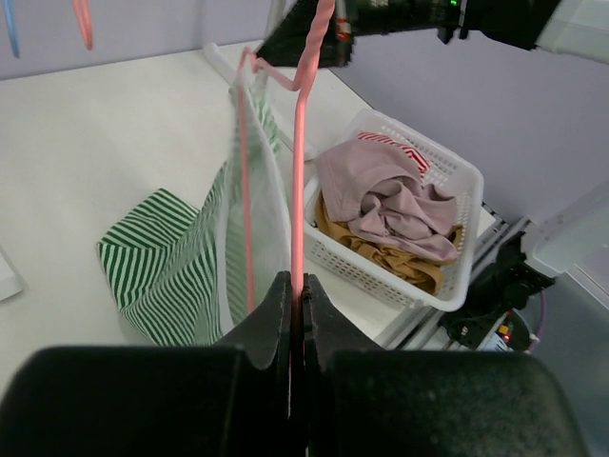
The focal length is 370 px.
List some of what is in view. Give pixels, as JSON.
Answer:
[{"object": "pink hanger", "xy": [301, 143]}]

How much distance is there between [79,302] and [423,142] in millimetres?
617

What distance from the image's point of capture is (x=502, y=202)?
2.826 feet

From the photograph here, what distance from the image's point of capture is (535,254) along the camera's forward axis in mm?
504

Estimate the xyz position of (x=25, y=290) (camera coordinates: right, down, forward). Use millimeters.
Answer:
(-336, 71, 439)

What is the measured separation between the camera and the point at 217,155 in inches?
26.03

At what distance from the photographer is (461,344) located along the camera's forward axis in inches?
22.69

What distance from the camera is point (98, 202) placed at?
1.761 feet

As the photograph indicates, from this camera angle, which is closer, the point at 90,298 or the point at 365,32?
the point at 365,32

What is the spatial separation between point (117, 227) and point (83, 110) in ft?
0.83

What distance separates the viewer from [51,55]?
0.64 meters

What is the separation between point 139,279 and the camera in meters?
0.48

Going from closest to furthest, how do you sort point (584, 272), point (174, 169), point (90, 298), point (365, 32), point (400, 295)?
1. point (365, 32)
2. point (90, 298)
3. point (400, 295)
4. point (174, 169)
5. point (584, 272)

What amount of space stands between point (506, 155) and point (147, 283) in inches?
30.11

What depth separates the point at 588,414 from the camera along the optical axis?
58.3cm

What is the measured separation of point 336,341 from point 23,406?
0.06 meters

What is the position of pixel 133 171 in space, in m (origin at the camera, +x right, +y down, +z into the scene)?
(-0.274, -0.095, 0.586)

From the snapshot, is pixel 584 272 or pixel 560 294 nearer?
pixel 560 294
